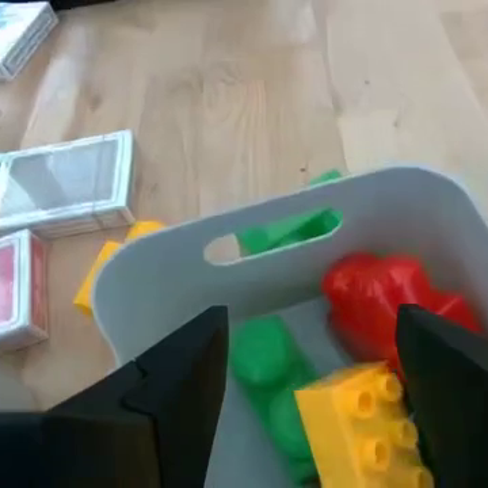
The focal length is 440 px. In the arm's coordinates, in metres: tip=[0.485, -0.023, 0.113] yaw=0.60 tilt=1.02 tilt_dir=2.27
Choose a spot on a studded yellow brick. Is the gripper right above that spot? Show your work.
Studded yellow brick: at (365, 410)
Going straight down, the gripper lands at: (322, 382)
Offset right in the picture ≈ 0.013 m
Offset up in the picture ≈ -0.008 m
Picture right, in the arm's axes = (cos(yaw), sin(yaw)) = (cos(0.60), sin(0.60)) = (0.825, 0.565)
Picture up, in the arm's axes = (-sin(yaw), cos(yaw)) = (-0.565, 0.825)
Move = offset right · picture right + offset up · picture up = 0.013 · (0.825, 0.565) + (-0.008) · (-0.565, 0.825) = (0.015, 0.001) m
New position = tip + move = (0.485, -0.023) + (0.015, 0.001) = (0.500, -0.022) m
Distance to move = √(0.015² + 0.001²) = 0.015 m
Lined up (within 0.02 m)? 0.015 < 0.02, so yes
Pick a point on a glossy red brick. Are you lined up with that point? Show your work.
Glossy red brick: at (376, 297)
Going straight down, the gripper lands at: (322, 382)
Offset right in the picture ≈ 0.021 m
Offset up in the picture ≈ 0.028 m
Picture right, in the arm's axes = (cos(yaw), sin(yaw)) = (cos(0.60), sin(0.60)) = (0.825, 0.565)
Picture up, in the arm's axes = (-sin(yaw), cos(yaw)) = (-0.565, 0.825)
Move = offset right · picture right + offset up · picture up = 0.021 · (0.825, 0.565) + 0.028 · (-0.565, 0.825) = (0.002, 0.035) m
New position = tip + move = (0.485, -0.023) + (0.002, 0.035) = (0.487, 0.012) m
Distance to move = √(0.002² + 0.035²) = 0.035 m
Lined up (within 0.02 m)? 0.035 ≥ 0.02, so no
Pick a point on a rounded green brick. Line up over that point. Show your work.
Rounded green brick: at (265, 355)
Going straight down, the gripper lands at: (322, 382)
Offset right in the picture ≈ -0.023 m
Offset up in the picture ≈ 0.022 m
Picture right, in the arm's axes = (cos(yaw), sin(yaw)) = (cos(0.60), sin(0.60)) = (0.825, 0.565)
Picture up, in the arm's axes = (-sin(yaw), cos(yaw)) = (-0.565, 0.825)
Move = offset right · picture right + offset up · picture up = -0.023 · (0.825, 0.565) + 0.022 · (-0.565, 0.825) = (-0.031, 0.005) m
New position = tip + move = (0.485, -0.023) + (-0.031, 0.005) = (0.454, -0.018) m
Distance to move = √((-0.031)² + 0.005²) = 0.031 m
Lined up before the move (within 0.02 m)? 0.031 ≥ 0.02, so no
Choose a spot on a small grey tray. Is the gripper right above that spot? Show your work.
Small grey tray: at (471, 258)
Going straight down, the gripper lands at: (322, 382)
Offset right in the picture ≈ 0.056 m
Offset up in the picture ≈ 0.039 m
Picture right, in the arm's axes = (cos(yaw), sin(yaw)) = (cos(0.60), sin(0.60)) = (0.825, 0.565)
Picture up, in the arm's axes = (-sin(yaw), cos(yaw)) = (-0.565, 0.825)
Move = offset right · picture right + offset up · picture up = 0.056 · (0.825, 0.565) + 0.039 · (-0.565, 0.825) = (0.024, 0.064) m
New position = tip + move = (0.485, -0.023) + (0.024, 0.064) = (0.509, 0.041) m
Distance to move = √(0.024² + 0.064²) = 0.068 m
Lined up (within 0.02 m)? 0.068 ≥ 0.02, so no
